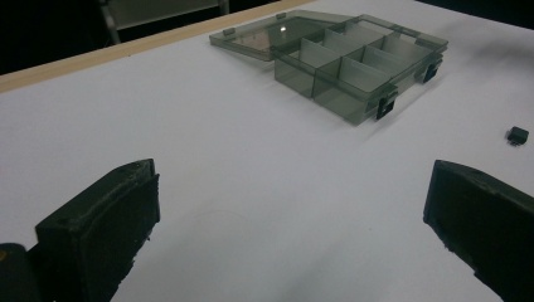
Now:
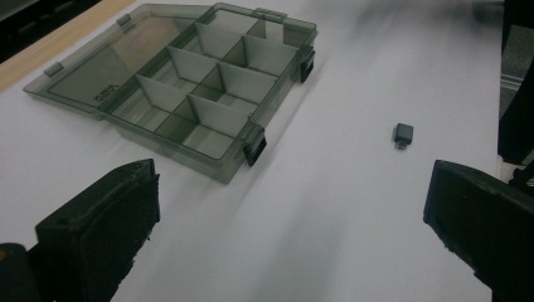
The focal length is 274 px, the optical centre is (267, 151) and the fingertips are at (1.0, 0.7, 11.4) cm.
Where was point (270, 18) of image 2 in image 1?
[405, 32]
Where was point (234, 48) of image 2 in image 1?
[378, 40]
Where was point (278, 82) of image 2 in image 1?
[413, 67]
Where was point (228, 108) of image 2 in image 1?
[374, 70]
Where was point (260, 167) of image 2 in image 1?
[383, 124]
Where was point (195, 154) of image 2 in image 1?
[351, 88]
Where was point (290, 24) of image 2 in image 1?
[422, 39]
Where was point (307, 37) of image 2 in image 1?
[438, 48]
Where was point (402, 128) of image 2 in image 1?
[517, 130]
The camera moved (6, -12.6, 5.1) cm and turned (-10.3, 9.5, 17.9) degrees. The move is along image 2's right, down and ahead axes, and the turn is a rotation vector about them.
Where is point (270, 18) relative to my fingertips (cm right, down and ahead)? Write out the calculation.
Match in image 1: (405, 32)
Lens distortion: small
Without the rotation = (405, 32) rotated by (10.3, -9.5, -17.9) degrees = (312, -56)
Disparity in y = -56 - 18 = -74 px
Pixels from centre = -56 - 151 = -207 px
Depth = (focal length × move down - pixels from centre × move ahead) / disparity = (274 × (-12.6) - (-207) × 5.1) / (-74) = (-3452.4 - (-1055.7)) / (-74) = -2396.7 / (-74) = 32.4 cm
Right of the camera = (x - centre x) × depth / focal length = (270 - 267) × 32.4 / 274 = 0.4 cm
Down from the camera = (y - centre y) × depth / focal length = (18 - 151) × 32.4 / 274 = -15.7 cm
From the fingertips = (right, down, depth) - fingertips = (0.4, -15.7, 32.4) - (1.0, 0.7, 11.4) = (-0.6, -16.4, 21.0) cm
Between the fingers? no
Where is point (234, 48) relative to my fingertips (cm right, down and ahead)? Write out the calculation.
Match in image 1: (378, 40)
Lens distortion: small
Without the rotation = (378, 40) rotated by (10.3, -9.5, -17.9) degrees = (288, -40)
Disparity in y = -40 - 48 = -88 px
Pixels from centre = -40 - 151 = -191 px
Depth = (focal length × move down - pixels from centre × move ahead) / disparity = (274 × (-12.6) - (-191) × 5.1) / (-88) = (-3452.4 - (-974.1)) / (-88) = -2478.3 / (-88) = 28.2 cm
Right of the camera = (x - centre x) × depth / focal length = (234 - 267) × 28.2 / 274 = -3.4 cm
Down from the camera = (y - centre y) × depth / focal length = (48 - 151) × 28.2 / 274 = -10.6 cm
From the fingertips = (right, down, depth) - fingertips = (-3.4, -10.6, 28.2) - (1.0, 0.7, 11.4) = (-4.4, -11.3, 16.8) cm
Between the fingers? no
